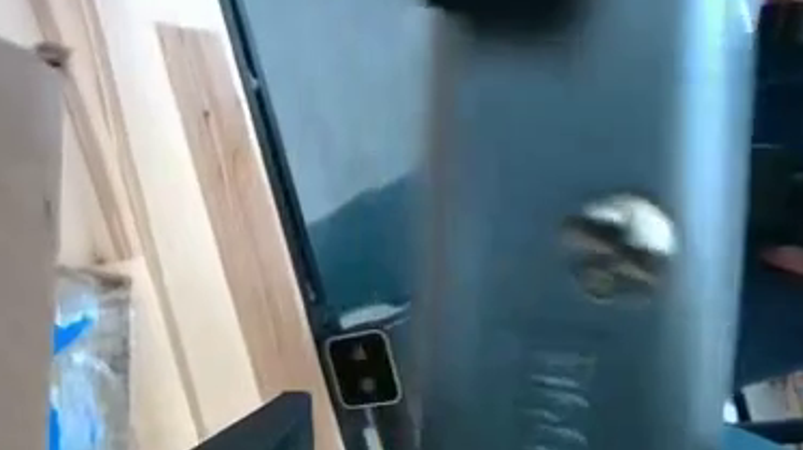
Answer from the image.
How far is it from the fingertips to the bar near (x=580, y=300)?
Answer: 51 millimetres.
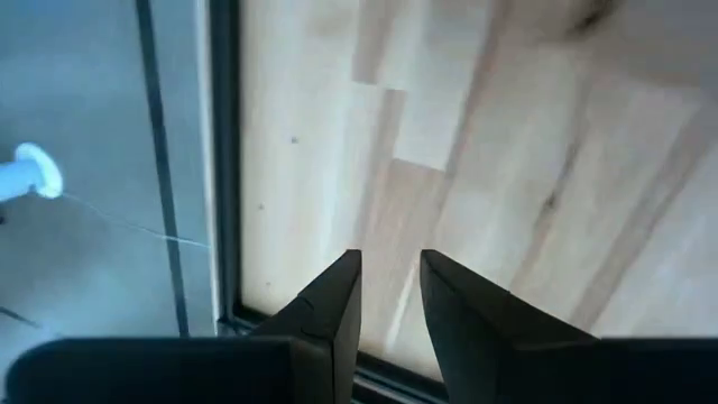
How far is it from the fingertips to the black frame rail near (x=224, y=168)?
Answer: 269 millimetres.
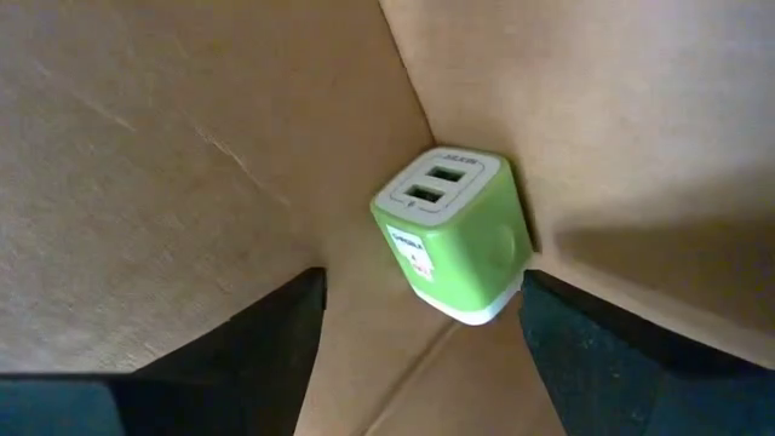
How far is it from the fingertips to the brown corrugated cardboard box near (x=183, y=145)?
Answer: 68 millimetres.
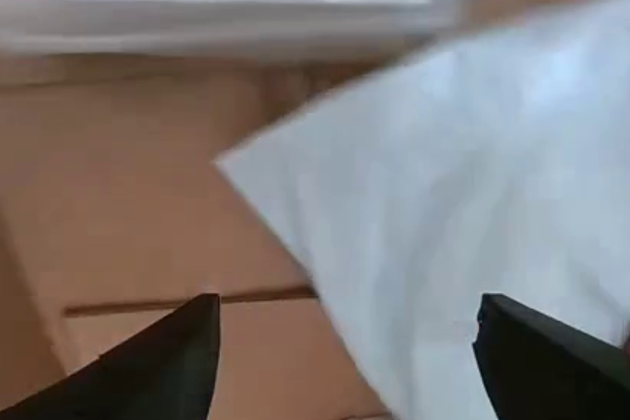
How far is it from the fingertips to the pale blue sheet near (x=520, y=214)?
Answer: 90 millimetres.
